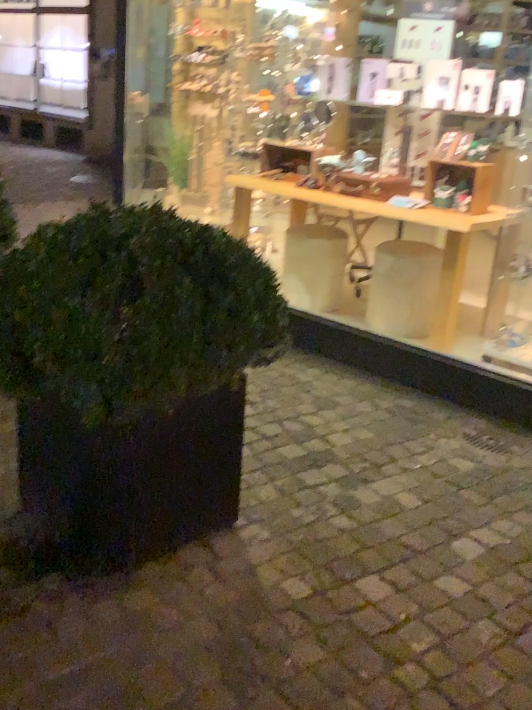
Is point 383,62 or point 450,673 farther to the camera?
point 383,62

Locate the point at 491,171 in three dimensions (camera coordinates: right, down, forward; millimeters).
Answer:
(1170, -951, 4062)

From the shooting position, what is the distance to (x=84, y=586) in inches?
84.9

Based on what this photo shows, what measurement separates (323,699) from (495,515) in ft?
3.40

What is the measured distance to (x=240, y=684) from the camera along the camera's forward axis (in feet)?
6.10

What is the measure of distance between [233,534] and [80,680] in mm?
719

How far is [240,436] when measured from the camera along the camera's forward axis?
3045mm

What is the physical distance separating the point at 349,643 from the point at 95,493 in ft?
2.59

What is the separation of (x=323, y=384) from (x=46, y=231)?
1779mm

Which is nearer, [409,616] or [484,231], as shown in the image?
[409,616]

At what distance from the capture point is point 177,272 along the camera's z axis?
1.99 m

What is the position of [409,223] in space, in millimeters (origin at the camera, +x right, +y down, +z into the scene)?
(792, -725, 4341)

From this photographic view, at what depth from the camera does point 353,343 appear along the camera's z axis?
393cm

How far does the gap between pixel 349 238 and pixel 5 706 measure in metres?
3.47

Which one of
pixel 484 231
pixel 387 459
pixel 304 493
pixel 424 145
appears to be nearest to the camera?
pixel 304 493

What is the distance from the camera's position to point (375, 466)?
9.53 feet

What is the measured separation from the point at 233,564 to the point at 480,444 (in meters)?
1.28

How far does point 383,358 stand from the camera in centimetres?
380

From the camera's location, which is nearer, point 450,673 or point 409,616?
point 450,673

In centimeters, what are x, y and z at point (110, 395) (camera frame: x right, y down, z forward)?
(-39, 10, 197)

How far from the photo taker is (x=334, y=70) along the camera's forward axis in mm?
4646

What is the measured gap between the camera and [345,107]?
4810 mm

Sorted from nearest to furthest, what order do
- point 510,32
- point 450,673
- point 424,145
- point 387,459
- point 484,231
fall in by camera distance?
1. point 450,673
2. point 387,459
3. point 510,32
4. point 484,231
5. point 424,145
